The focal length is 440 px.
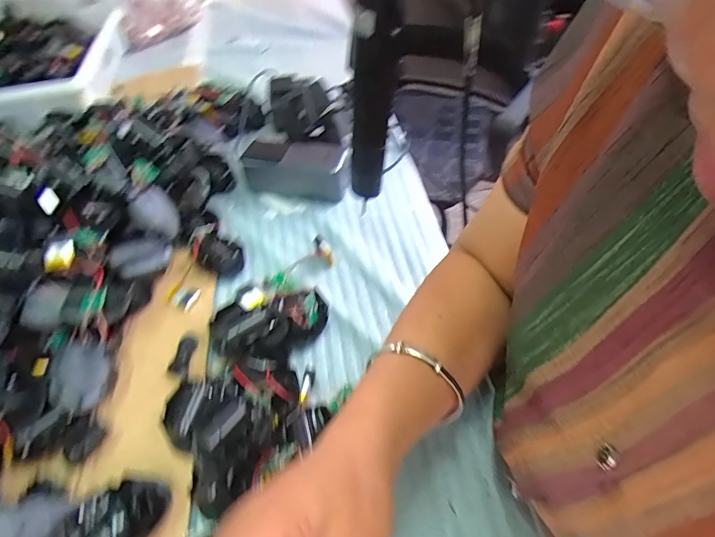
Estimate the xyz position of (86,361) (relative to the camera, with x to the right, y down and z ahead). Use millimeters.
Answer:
(-239, 82, 384)

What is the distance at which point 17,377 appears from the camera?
14.34 inches

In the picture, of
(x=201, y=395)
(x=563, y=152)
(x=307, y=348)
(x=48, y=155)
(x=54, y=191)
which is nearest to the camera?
(x=563, y=152)

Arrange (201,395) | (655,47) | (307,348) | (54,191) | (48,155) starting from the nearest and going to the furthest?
(655,47) < (201,395) < (307,348) < (54,191) < (48,155)

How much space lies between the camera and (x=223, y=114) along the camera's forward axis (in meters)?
0.631

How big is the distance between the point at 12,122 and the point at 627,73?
833 millimetres

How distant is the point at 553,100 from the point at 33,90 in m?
0.744

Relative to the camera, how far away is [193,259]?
47.1 centimetres

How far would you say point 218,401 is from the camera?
14.07 inches

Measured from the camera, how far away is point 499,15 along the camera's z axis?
1.656 metres

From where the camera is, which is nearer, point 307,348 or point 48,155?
point 307,348

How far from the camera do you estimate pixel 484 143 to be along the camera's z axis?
43.10 inches

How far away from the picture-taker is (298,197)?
0.543m

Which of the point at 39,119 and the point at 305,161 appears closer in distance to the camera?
the point at 305,161

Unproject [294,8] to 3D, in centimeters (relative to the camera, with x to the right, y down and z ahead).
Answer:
(-13.5, -55.8, 93.7)

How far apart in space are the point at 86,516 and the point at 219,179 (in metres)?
0.384

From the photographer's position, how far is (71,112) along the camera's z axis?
0.702 m

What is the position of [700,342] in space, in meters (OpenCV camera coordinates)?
(0.140, 0.030, 0.178)

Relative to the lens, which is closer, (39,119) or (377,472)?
(377,472)

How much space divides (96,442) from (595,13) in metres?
0.466

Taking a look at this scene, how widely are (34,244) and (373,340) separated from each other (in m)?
0.367

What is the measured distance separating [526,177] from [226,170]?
0.400 metres

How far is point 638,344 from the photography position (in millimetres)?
200
